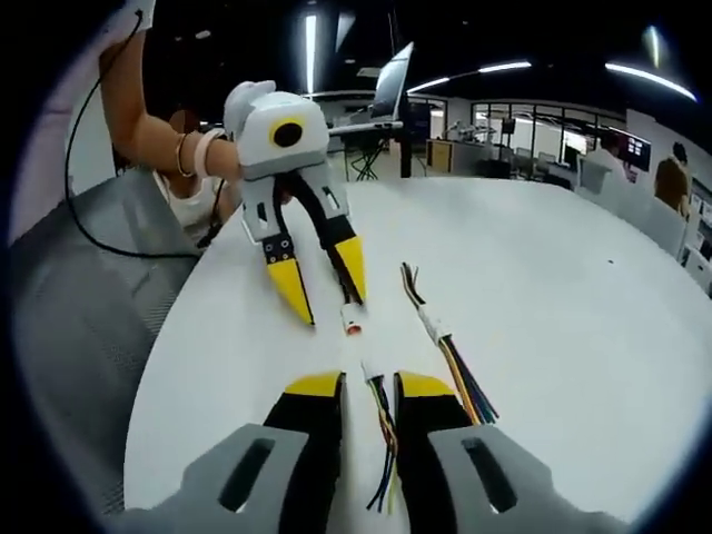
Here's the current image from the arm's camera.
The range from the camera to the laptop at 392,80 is 20.5 inches.
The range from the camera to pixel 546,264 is 8.7 inches.
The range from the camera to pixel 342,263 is 6.9 inches.
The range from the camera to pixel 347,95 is 176.8 inches.
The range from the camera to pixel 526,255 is 9.5 inches.
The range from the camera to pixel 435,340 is 5.9 inches.
